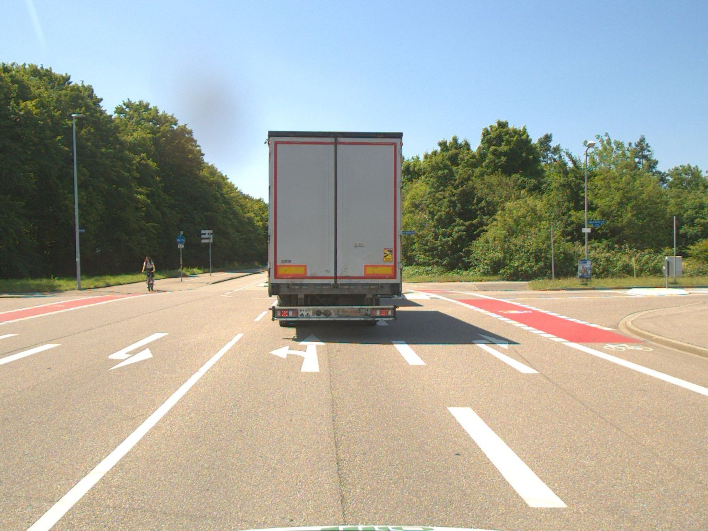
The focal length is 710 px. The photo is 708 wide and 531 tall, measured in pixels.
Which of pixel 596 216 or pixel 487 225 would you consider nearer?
pixel 596 216

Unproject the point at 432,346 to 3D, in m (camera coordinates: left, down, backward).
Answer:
(-1.39, 1.36, -12.63)

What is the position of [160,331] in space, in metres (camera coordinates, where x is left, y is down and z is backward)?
(4.04, 1.31, -14.83)

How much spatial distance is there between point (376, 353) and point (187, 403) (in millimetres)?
4602

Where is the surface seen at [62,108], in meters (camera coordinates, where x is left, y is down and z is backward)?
(23.05, -11.86, -55.94)

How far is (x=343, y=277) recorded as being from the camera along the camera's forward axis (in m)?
13.1

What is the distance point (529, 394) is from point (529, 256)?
35.9 meters

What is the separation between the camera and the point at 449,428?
660cm

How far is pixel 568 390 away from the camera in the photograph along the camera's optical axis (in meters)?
8.52

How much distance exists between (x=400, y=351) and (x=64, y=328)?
26.4 ft

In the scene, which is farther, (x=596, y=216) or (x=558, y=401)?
(x=596, y=216)

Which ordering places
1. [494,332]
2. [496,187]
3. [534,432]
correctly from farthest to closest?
[496,187]
[494,332]
[534,432]

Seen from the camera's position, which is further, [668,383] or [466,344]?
[466,344]

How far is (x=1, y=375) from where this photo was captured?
30.0 ft

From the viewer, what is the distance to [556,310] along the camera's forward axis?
66.6 ft

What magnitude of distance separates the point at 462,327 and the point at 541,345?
128 inches

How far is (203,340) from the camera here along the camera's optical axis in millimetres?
13213

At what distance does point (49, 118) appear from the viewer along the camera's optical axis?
55.0m

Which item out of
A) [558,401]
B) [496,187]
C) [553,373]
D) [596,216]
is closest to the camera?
[558,401]

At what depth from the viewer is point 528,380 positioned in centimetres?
912

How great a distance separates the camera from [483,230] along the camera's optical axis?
50128 mm

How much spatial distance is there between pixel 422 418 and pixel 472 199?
146 feet

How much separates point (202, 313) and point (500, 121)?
4545cm
